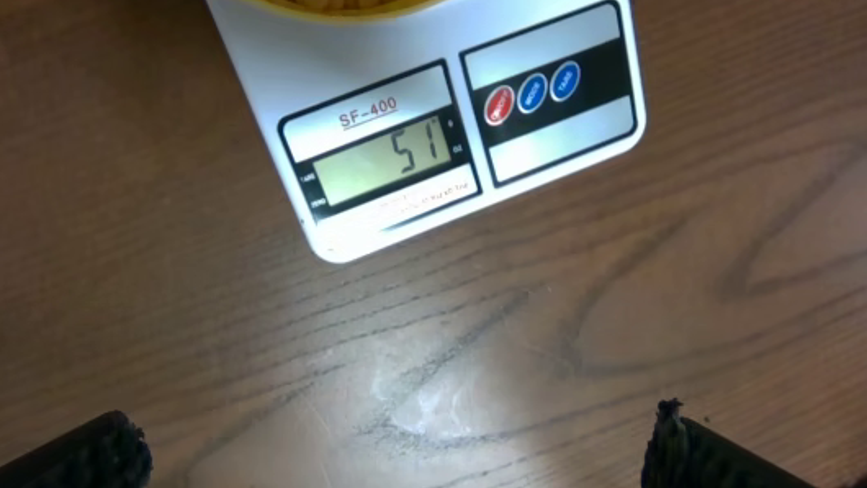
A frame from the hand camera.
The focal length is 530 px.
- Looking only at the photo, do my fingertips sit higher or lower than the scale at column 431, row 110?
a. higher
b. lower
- b
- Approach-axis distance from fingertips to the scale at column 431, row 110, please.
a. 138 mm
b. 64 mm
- a
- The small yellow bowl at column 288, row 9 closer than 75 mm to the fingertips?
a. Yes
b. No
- b
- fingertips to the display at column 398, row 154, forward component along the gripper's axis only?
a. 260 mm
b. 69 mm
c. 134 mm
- c
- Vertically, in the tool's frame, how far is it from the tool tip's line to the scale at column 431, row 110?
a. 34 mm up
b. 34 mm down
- a
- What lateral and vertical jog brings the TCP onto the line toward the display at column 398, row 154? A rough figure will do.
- 0 mm to the right / 18 mm up
